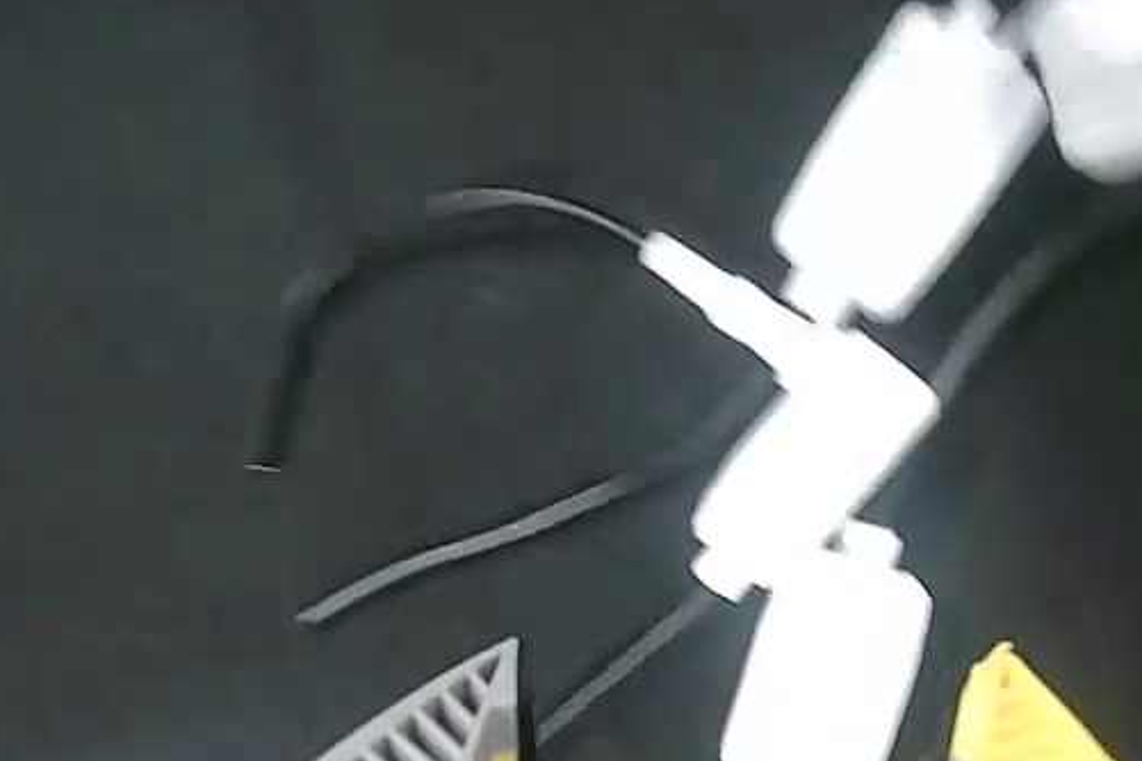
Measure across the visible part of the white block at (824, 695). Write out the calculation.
Actual span ≈ 3.1 cm
Endpoints: (744, 669), (900, 721)
Span in pixels = √((900 - 744)² + (721 - 669)²) = 164 px
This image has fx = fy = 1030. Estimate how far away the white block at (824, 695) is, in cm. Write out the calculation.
Distance = focal length · actual span / span in pixels = 1030 · 3.1 / 164 = 19.5 cm
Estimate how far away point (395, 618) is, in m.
0.23
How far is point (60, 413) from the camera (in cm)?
24.0
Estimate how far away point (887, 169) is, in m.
0.19
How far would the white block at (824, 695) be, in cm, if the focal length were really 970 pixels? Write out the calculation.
Distance = focal length · actual span / span in pixels = 970 · 3.1 / 164 = 18.3 cm
